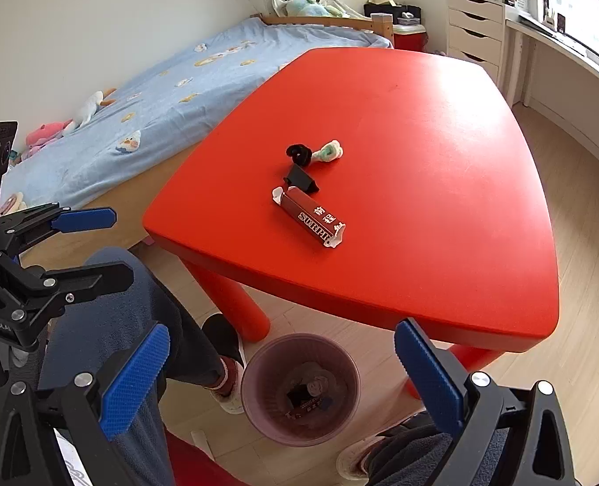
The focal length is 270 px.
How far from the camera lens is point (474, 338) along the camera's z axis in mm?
193

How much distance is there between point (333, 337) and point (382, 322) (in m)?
0.472

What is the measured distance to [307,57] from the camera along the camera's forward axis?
621mm

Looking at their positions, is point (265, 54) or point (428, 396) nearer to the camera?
point (428, 396)

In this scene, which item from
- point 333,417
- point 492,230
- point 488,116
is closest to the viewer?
point 492,230

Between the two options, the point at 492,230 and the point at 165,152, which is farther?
the point at 165,152

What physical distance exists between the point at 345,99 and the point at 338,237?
0.998 feet

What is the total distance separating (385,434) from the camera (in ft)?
1.490

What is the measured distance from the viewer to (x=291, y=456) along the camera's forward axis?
1.636 feet

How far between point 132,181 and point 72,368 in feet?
2.010

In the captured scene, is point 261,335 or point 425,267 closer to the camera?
point 425,267

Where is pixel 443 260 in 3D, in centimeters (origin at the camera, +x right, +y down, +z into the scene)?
(13.2, 1.6, 22.5)

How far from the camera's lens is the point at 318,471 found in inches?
18.38

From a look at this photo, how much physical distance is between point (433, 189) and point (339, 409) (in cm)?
50.0

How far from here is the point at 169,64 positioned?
1.245 metres

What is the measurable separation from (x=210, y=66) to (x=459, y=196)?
3.970 ft

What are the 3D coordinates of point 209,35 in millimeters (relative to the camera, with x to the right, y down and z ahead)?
(-570, -1391, 1344)

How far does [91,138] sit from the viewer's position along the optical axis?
84.8 centimetres

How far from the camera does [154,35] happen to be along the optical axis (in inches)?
44.87

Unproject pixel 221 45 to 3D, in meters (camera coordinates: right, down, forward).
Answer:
(-0.441, -1.190, 1.257)

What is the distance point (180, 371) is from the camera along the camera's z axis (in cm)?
35.7

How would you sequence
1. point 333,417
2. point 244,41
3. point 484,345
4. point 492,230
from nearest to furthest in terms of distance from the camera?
point 484,345 → point 492,230 → point 333,417 → point 244,41
